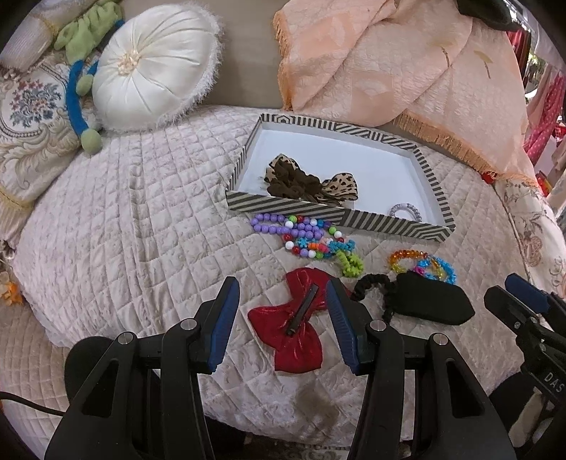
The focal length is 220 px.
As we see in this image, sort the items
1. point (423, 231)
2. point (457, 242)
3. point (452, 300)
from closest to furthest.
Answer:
point (452, 300) < point (423, 231) < point (457, 242)

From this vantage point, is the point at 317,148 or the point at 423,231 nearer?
the point at 423,231

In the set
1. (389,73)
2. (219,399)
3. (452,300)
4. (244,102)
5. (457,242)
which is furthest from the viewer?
(244,102)

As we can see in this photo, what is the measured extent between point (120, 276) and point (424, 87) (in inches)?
25.96

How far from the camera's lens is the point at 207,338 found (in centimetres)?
7.0

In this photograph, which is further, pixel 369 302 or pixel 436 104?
pixel 436 104

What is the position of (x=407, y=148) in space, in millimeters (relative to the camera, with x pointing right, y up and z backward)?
(264, 173, -394)

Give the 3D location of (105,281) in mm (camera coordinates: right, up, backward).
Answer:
(-222, -64, -206)

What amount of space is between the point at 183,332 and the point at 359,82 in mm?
548

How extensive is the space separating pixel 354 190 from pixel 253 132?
0.19m

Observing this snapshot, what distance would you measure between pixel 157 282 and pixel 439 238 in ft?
1.25

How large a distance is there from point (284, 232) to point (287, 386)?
168 millimetres

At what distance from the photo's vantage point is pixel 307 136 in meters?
0.41

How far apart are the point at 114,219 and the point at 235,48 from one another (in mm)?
495

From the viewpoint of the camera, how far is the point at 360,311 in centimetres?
8.6

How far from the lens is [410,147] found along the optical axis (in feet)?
1.28

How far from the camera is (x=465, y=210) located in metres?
0.34

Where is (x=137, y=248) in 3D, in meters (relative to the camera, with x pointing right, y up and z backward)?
(-0.184, -0.022, -0.235)

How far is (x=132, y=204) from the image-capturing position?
0.27m

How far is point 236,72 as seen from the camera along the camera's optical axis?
469 mm

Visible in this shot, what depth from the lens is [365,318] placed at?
3.22 inches

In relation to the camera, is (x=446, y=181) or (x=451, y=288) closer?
(x=451, y=288)

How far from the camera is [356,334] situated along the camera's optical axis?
0.238 ft
